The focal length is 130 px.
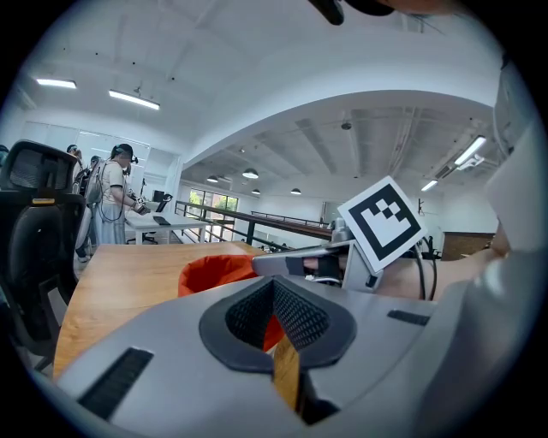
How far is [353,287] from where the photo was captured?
0.091m

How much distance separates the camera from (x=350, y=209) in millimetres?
106

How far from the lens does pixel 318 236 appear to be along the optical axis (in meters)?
0.903

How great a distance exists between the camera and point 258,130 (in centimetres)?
155.4

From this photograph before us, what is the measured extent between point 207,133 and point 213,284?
3204 millimetres

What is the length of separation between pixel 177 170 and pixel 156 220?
2.725 meters

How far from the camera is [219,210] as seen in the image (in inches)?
69.73

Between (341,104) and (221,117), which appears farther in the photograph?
(221,117)

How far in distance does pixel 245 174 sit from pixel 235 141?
6.331 ft

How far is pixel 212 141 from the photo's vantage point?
2.146 metres

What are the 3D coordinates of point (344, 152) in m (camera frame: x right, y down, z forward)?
(2.440, -2.055, 3.764)

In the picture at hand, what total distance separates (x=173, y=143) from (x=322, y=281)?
446.6 cm

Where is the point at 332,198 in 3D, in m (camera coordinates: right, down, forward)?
(2.678, -0.697, 5.360)

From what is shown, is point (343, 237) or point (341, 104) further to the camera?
point (341, 104)

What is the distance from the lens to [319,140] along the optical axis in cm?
353.3

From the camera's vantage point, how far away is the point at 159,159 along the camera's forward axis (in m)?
2.939

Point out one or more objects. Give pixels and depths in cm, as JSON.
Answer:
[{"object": "container", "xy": [212, 270], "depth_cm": 23.8}]

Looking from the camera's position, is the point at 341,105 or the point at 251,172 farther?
the point at 251,172
